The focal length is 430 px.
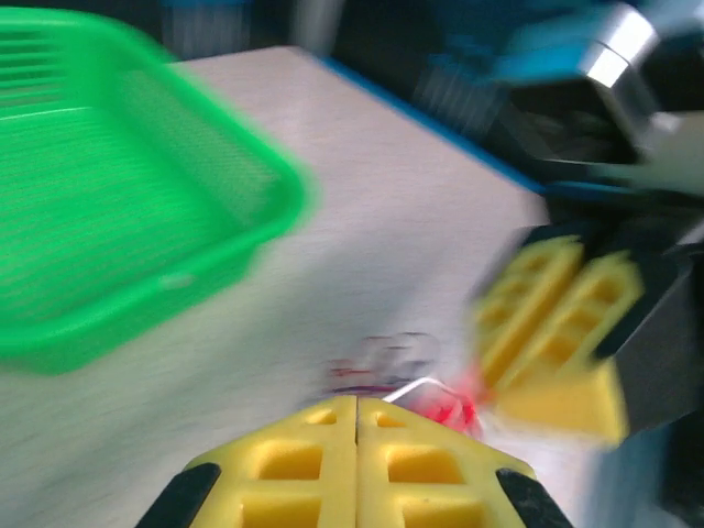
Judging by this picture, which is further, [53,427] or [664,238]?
[53,427]

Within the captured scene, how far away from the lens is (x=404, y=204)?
0.544 m

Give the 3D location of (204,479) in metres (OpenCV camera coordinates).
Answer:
(-0.021, 0.031, 0.060)

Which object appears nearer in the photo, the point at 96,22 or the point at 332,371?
the point at 332,371

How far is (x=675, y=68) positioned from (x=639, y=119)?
1.4 cm

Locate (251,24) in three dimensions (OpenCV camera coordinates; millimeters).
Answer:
(-167, -396, 705)

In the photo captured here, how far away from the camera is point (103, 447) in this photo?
26.6cm

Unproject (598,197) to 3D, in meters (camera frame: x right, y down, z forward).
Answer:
(0.095, -0.025, 0.163)

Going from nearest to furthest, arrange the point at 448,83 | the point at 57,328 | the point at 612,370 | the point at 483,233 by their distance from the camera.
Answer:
the point at 612,370, the point at 57,328, the point at 483,233, the point at 448,83

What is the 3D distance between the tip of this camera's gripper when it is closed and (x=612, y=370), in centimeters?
7.4

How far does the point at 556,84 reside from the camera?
0.126 meters

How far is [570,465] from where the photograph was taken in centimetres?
34.6

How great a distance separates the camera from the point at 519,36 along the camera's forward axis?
61.4 centimetres

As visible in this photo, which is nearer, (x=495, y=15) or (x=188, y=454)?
(x=188, y=454)

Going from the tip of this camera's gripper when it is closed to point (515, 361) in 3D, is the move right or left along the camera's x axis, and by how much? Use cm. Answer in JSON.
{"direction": "right", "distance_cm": 5.5}

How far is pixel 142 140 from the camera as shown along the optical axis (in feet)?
1.484

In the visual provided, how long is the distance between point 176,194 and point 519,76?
1.231 feet

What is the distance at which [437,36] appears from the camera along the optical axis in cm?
68.5

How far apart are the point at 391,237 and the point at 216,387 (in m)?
0.259

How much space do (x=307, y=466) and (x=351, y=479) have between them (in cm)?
1.4

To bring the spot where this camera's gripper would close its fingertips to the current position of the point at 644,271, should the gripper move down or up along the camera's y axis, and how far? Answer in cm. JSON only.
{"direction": "up", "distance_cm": 3.2}

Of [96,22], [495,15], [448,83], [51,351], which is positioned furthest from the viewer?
[448,83]

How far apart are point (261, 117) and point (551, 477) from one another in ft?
1.755

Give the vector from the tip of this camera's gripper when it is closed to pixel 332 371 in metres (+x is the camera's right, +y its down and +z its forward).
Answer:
(-0.017, 0.054, 0.256)

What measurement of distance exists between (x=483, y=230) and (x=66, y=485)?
48.5cm

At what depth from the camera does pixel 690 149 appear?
0.126 m

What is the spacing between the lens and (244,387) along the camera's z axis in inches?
12.53
